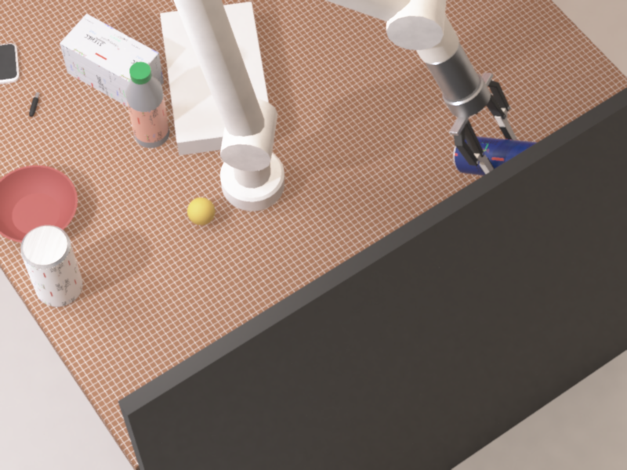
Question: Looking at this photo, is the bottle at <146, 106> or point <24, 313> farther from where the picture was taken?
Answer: point <24, 313>

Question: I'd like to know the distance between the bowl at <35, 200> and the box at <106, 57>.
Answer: 0.23 m

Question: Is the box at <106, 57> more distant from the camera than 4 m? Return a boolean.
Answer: false

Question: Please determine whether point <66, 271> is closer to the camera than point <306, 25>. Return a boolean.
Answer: true

